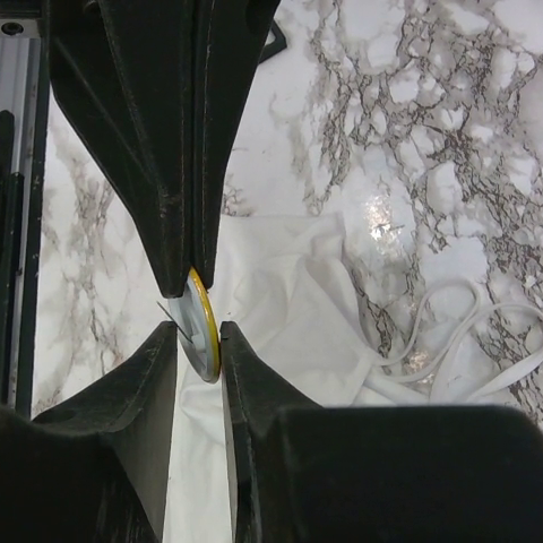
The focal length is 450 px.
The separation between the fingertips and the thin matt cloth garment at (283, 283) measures 8 inches.
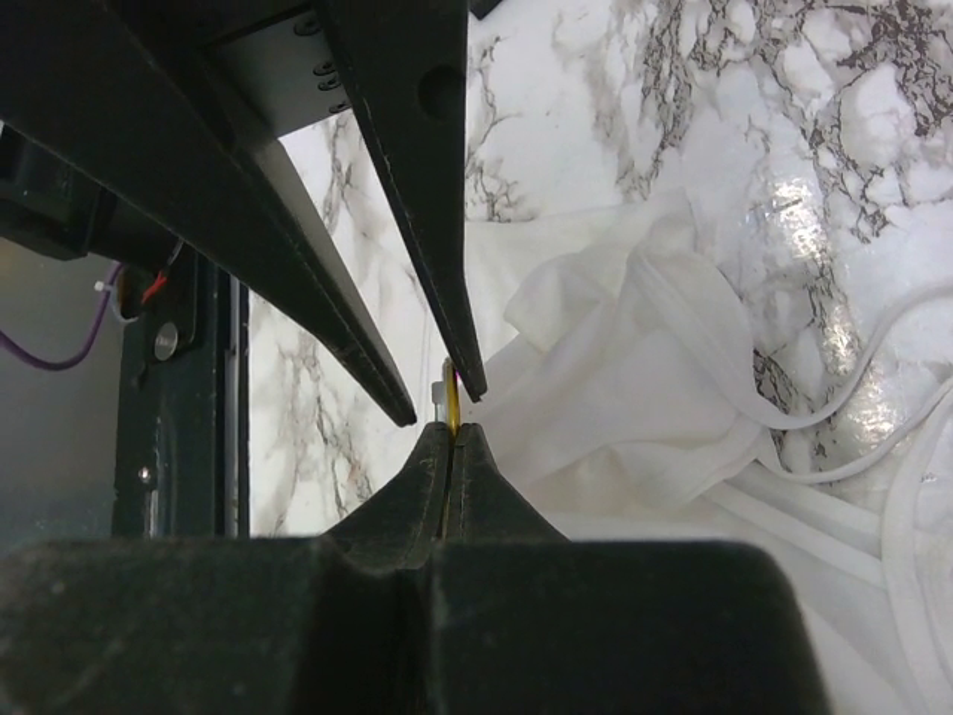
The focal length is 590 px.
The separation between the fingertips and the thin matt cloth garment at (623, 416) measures 3 inches.
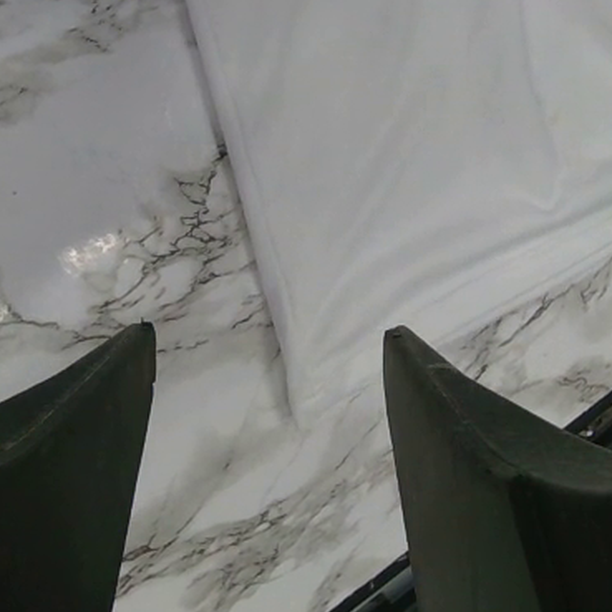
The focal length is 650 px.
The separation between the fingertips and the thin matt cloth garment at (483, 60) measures 6 inches.
